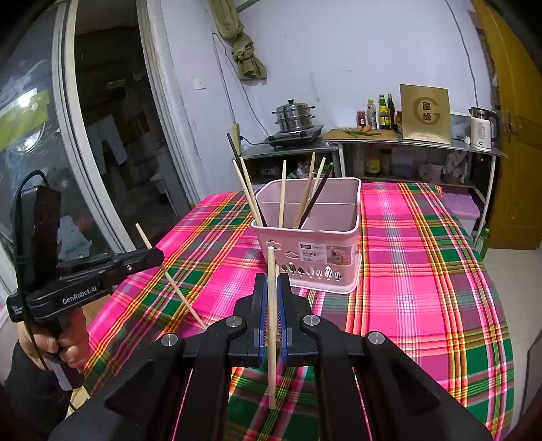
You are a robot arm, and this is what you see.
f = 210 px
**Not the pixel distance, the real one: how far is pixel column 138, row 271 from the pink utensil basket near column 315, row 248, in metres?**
Straight line: 0.207 m.

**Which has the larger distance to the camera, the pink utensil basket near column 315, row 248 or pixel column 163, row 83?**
That's pixel column 163, row 83.

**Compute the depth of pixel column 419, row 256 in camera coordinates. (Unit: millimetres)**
Around 289 mm.

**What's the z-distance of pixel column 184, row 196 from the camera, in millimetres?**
It's 1831 mm away.

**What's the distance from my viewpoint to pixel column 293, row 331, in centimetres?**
About 7.5 cm.

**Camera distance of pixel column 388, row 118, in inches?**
I'd say 44.5 in.

